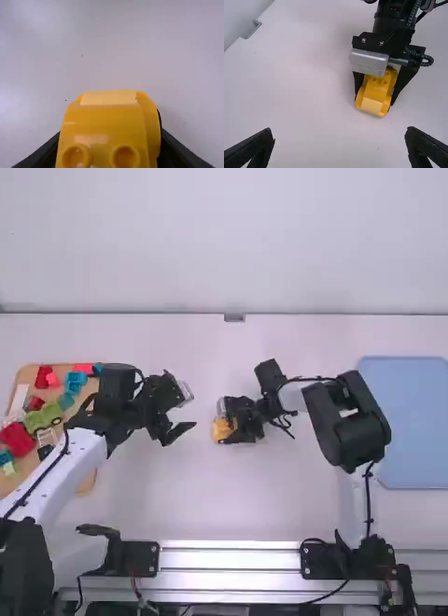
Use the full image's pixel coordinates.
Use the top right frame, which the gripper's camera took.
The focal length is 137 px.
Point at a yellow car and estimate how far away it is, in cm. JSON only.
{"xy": [374, 94], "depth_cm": 22.0}
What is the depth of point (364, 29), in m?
0.327
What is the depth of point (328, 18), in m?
0.357
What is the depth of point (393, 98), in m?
0.225
